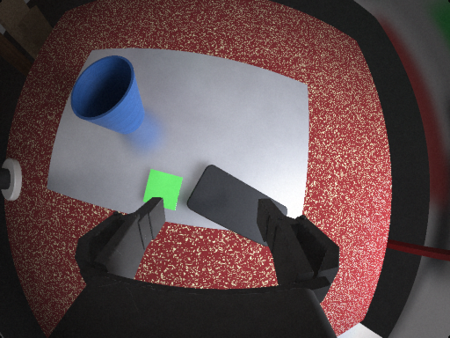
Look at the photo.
Is 9 centimeters more than the distance from the fingertips to the cup at <106, 92>? Write 1 for yes and 0 for no.
0

Can you tell me how I should move the hand, sideways, vertically and forward or back, to get to point <322, 113>? A rough figure will do.
Right 21 centimeters, up 12 centimeters, forward 18 centimeters

Would a 12 centimeters advance of the TCP along its approach vector fall short of the tile at <163, 187>? Write 1 for yes and 0 for no.
0

For alignment with the tile at <163, 187>, would you move the gripper left or right?
Left

